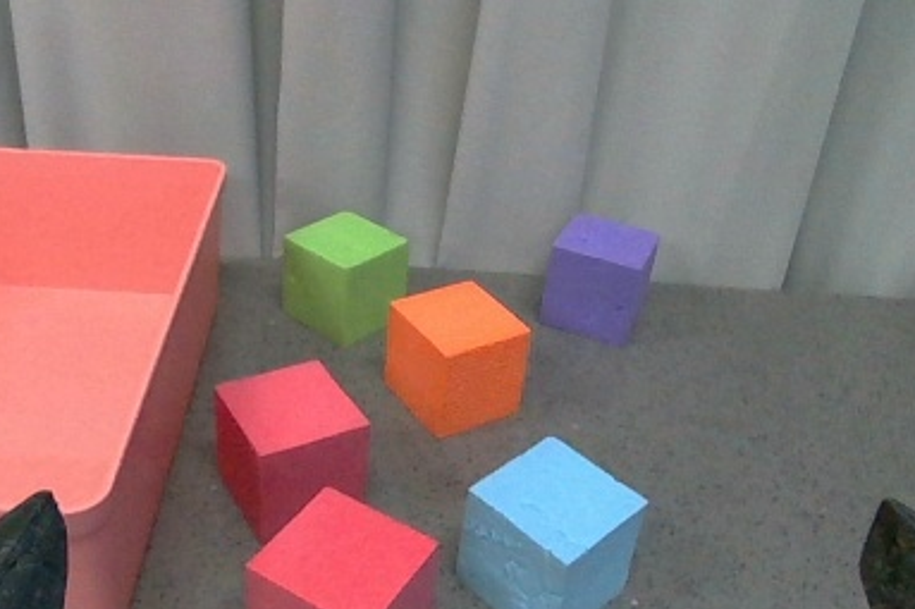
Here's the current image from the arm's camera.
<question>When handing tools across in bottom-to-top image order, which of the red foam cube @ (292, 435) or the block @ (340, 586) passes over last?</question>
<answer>the red foam cube</answer>
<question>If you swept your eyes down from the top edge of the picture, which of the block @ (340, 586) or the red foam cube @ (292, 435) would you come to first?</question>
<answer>the red foam cube</answer>
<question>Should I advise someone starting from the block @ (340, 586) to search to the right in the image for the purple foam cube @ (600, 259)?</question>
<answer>yes</answer>
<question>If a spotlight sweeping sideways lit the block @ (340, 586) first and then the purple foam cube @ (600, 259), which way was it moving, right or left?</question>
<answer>right</answer>
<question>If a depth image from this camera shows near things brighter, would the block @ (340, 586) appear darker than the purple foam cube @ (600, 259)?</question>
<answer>no</answer>
